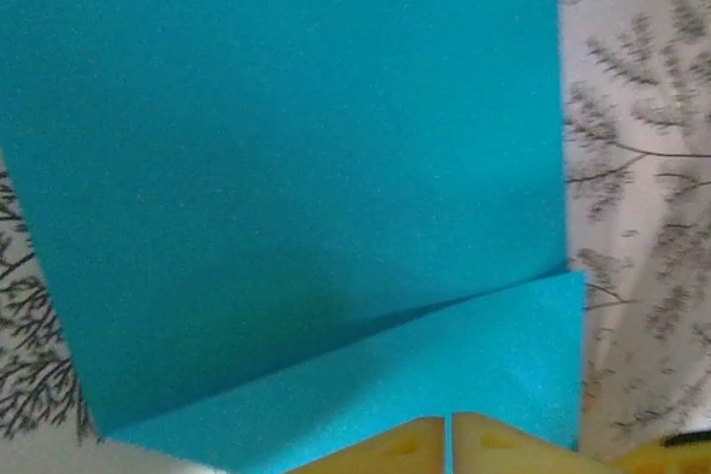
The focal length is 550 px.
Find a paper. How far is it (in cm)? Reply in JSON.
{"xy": [274, 114], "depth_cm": 9.3}
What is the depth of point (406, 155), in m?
0.11
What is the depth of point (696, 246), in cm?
16.1
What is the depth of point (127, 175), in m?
0.08
